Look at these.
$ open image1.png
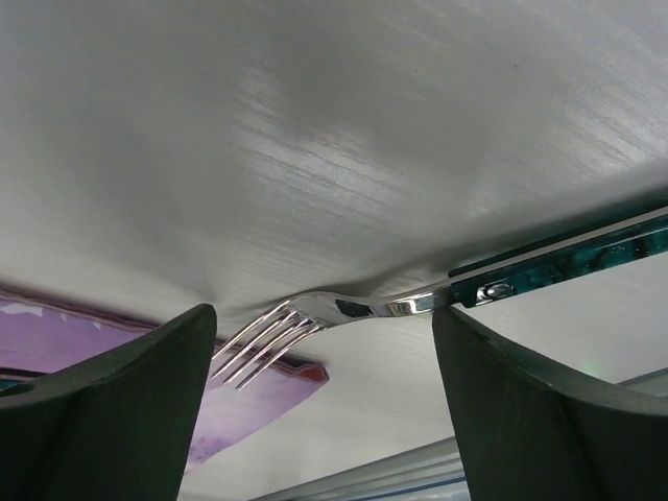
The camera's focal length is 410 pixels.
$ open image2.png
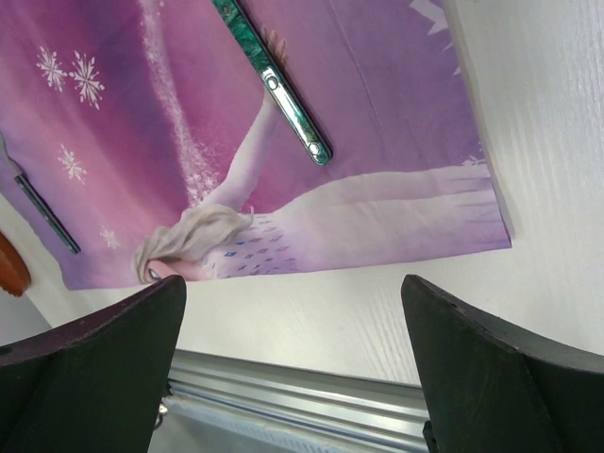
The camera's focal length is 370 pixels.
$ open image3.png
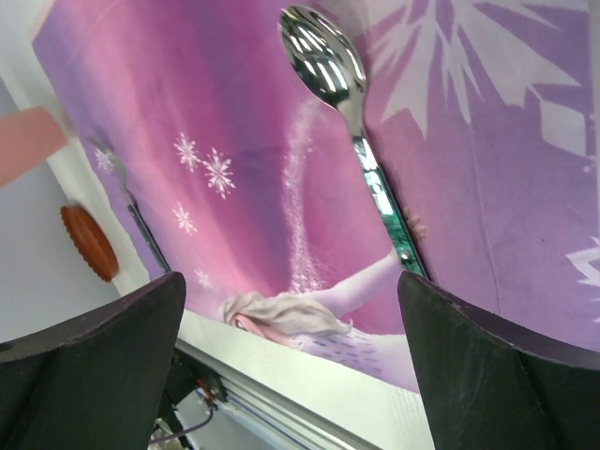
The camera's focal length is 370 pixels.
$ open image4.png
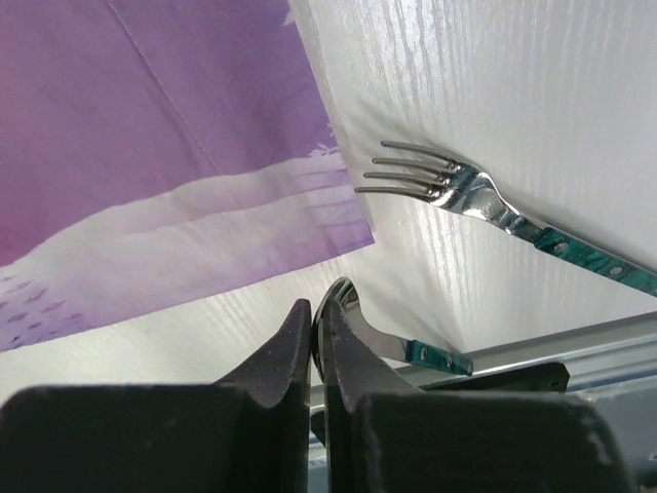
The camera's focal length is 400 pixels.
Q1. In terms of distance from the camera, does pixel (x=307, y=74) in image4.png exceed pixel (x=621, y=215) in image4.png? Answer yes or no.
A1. no

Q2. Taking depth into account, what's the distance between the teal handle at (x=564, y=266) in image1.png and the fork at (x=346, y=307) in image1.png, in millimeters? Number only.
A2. 69

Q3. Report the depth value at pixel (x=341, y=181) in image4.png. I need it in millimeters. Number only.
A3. 160

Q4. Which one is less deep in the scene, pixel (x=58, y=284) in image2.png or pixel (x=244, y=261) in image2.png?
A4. pixel (x=244, y=261) in image2.png

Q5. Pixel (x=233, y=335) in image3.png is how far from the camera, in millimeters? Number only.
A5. 497

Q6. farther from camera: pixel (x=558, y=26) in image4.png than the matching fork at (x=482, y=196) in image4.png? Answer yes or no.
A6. no

